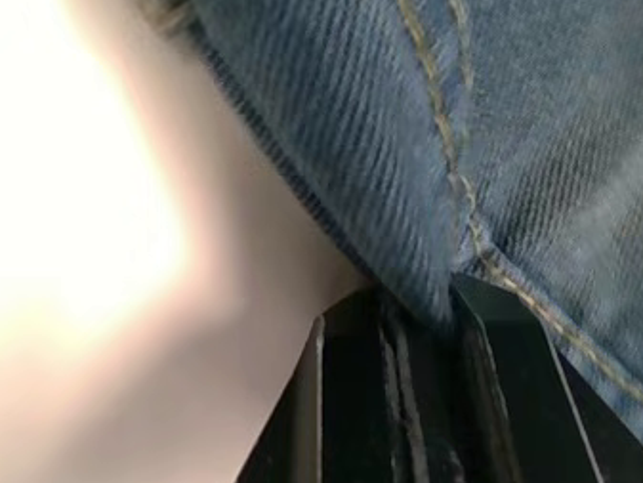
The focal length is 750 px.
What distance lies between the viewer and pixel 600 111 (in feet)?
0.31

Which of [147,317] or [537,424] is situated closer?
[537,424]

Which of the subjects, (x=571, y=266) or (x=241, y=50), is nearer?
(x=241, y=50)

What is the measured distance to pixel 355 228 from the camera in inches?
2.92

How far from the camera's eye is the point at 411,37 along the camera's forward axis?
2.74 inches

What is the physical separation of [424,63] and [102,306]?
4.4cm

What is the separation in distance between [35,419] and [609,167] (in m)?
0.08

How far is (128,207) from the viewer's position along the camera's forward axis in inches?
3.26

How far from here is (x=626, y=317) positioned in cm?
10.5

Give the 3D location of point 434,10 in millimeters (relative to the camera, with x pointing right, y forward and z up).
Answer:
(11, 71, 22)

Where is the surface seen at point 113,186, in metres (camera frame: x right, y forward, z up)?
(-0.023, 0.082, 0.006)

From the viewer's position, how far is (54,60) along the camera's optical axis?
7.7 cm

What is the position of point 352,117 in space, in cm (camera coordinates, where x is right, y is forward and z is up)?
(0.3, 6.9, 1.2)

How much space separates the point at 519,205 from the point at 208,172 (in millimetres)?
40

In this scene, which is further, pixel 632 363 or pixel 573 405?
pixel 632 363

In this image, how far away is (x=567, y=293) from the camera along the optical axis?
10.0 cm

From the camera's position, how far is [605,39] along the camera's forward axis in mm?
92

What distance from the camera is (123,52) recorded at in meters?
0.08
